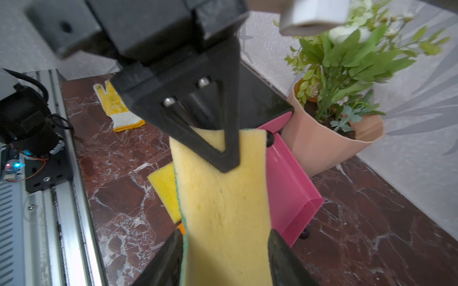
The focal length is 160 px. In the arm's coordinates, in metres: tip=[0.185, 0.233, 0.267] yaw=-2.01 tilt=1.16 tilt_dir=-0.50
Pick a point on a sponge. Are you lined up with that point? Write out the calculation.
Sponge: pixel (223, 198)
Spot straight below the gripper: (222, 239)
Offset right in the image ≈ -0.001 m
Offset up in the image ≈ 0.023 m
Image right, in the arm's axes = (cos(yaw), sin(yaw)) = (cos(-2.01), sin(-2.01)) = (-0.425, -0.905)
Image up, in the arm's axes = (-sin(yaw), cos(yaw)) = (0.905, -0.425)
Move = offset right * image right + offset up * image up = -0.001 * (-0.425, -0.905) + 0.023 * (0.905, -0.425) = (0.021, -0.009) m
Target = tip + move = (0.185, 0.233) + (0.021, -0.009) = (0.206, 0.224) m
Distance to move = sqrt(0.021^2 + (-0.009)^2) = 0.023 m
Lined up (within 0.02 m)? 0.023 >= 0.02, so no
